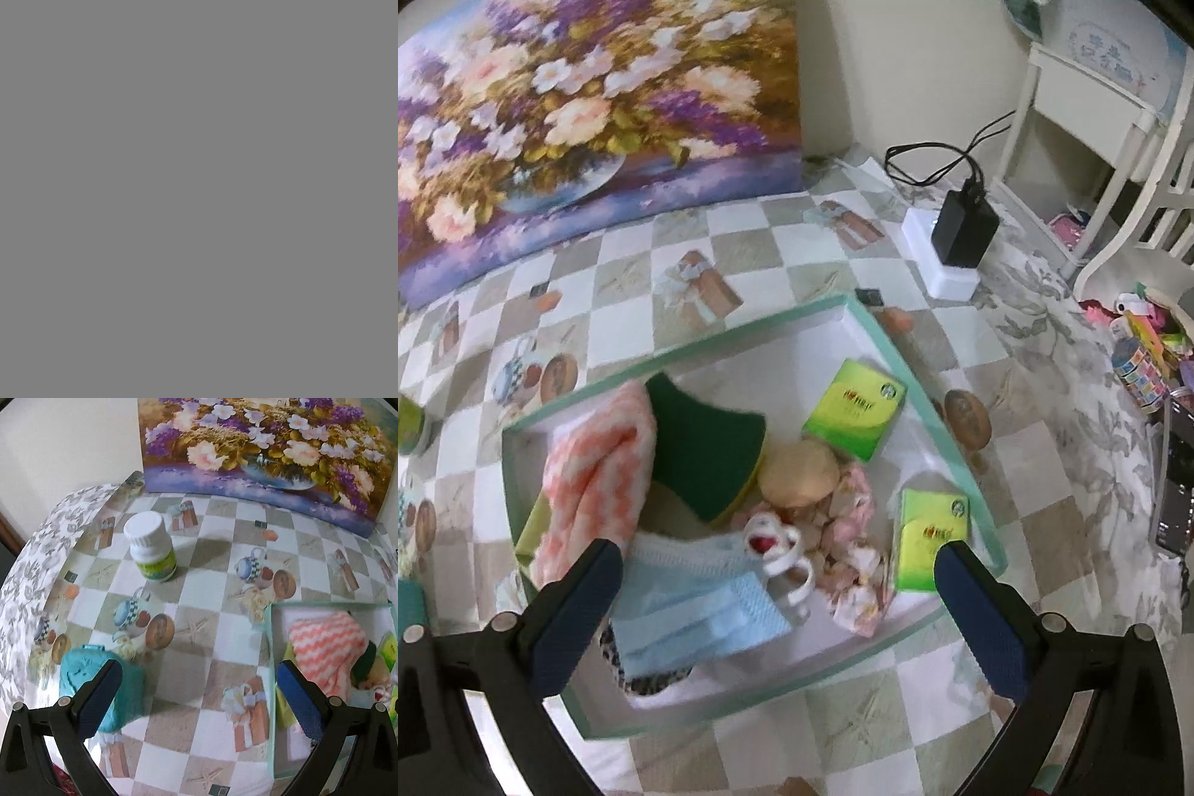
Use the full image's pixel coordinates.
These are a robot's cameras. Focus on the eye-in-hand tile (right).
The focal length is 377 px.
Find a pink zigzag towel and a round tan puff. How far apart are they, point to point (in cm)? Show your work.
Pink zigzag towel: pixel (598, 466), depth ~ 18.3 cm
Round tan puff: pixel (800, 472), depth ~ 21.2 cm
Gap across the image ~ 10.8 cm
Depth gap = 21.2 - 18.3 = 2.9 cm
Distance = sqrt(gap across the image**2 + depth gap**2) = sqrt(10.8**2 + 2.9**2) = 11.2 cm
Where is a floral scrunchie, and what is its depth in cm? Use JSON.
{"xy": [848, 545], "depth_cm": 20.3}
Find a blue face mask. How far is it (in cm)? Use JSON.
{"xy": [696, 607], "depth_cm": 15.4}
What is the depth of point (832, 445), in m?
0.23
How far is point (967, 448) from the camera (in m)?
0.25
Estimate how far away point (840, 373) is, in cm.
24.8
